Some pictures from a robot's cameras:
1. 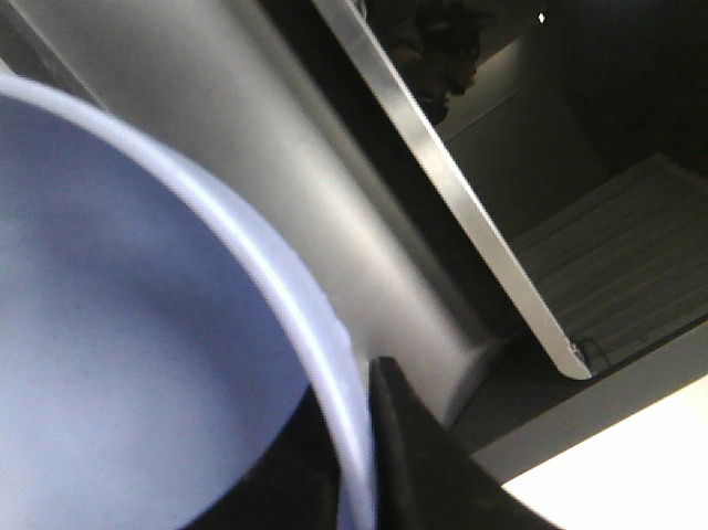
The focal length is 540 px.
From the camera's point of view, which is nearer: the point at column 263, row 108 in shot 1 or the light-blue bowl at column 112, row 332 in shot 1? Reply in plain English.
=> Of the point at column 263, row 108 in shot 1 and the light-blue bowl at column 112, row 332 in shot 1, the shallower in depth is the light-blue bowl at column 112, row 332 in shot 1.
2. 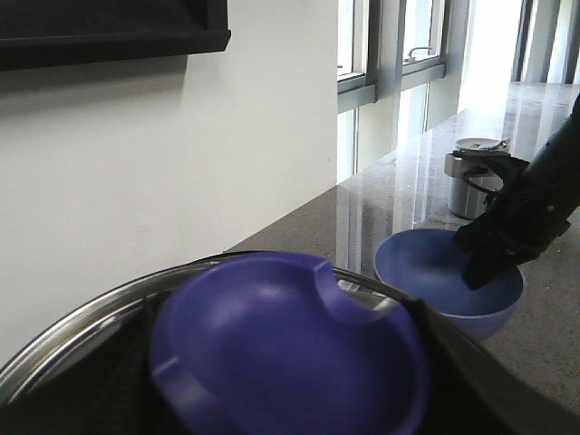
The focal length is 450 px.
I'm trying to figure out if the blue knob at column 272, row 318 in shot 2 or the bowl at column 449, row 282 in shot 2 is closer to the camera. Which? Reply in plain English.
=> Measured from the camera, the closer of the blue knob at column 272, row 318 in shot 2 and the bowl at column 449, row 282 in shot 2 is the blue knob.
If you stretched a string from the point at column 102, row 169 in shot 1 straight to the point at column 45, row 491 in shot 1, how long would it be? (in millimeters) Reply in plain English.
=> Between the point at column 102, row 169 in shot 1 and the point at column 45, row 491 in shot 1, the distance is 94 millimeters.
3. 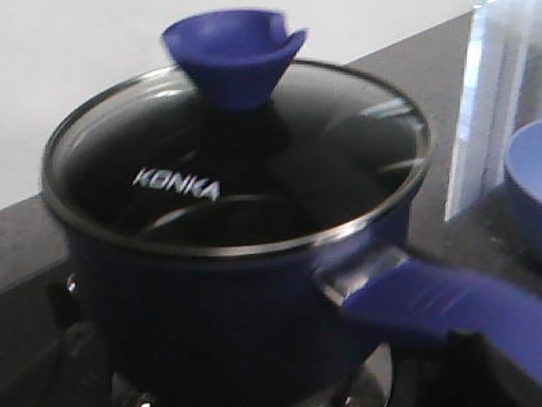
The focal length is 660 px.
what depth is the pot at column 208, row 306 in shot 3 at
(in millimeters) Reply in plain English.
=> The photo places the pot at column 208, row 306 in shot 3 at a depth of 241 millimeters.
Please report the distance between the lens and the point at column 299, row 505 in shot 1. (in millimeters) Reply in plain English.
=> The distance from the camera to the point at column 299, row 505 in shot 1 is 65 millimeters.
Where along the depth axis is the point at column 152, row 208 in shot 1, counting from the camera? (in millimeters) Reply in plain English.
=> Looking through the camera, the point at column 152, row 208 in shot 1 is about 144 millimeters away.
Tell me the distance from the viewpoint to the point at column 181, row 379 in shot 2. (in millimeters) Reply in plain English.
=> The scene depth at the point at column 181, row 379 in shot 2 is 77 millimeters.
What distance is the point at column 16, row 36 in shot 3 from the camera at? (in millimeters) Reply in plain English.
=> The camera sees the point at column 16, row 36 in shot 3 at a depth of 473 millimeters.
